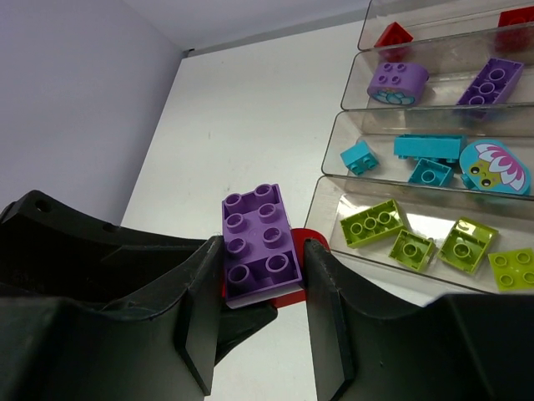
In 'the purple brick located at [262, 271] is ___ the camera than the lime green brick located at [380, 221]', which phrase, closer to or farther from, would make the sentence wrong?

farther from

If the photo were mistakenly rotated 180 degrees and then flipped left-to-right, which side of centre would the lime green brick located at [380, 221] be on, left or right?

right

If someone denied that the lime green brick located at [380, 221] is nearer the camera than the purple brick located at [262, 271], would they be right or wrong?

right

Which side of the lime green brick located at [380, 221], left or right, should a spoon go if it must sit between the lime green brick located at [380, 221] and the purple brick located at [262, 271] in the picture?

left

